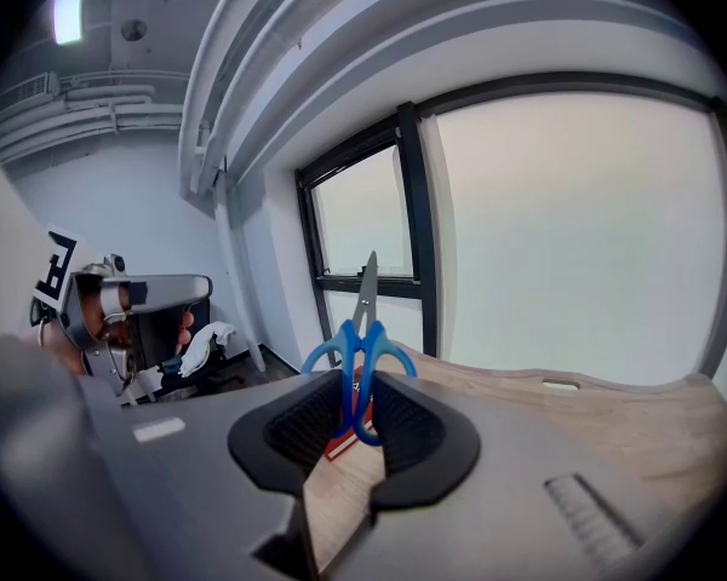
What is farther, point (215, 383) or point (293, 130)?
point (215, 383)

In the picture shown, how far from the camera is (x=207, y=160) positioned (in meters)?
0.91

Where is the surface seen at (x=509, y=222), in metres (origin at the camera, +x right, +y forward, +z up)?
(0.595, 0.604, 0.272)

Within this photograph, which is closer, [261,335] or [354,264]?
[354,264]

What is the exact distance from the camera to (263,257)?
1.34 meters

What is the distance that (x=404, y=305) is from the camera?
1.02 metres

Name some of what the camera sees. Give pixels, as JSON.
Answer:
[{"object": "steel blades", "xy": [365, 286]}]

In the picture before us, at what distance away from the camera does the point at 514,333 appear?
2.323 feet

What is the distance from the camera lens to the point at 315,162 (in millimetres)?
1084

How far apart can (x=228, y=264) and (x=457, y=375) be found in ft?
6.06

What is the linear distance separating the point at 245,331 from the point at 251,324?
3.47 inches

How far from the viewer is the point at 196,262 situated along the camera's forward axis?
1.50m

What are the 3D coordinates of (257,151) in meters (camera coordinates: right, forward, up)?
(-0.791, 1.040, 1.036)

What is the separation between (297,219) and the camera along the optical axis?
125.5cm

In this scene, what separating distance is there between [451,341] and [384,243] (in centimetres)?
65.7

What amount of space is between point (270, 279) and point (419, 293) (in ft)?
3.66

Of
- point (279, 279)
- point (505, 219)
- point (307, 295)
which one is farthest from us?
point (307, 295)

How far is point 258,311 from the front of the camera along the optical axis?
1.88 m
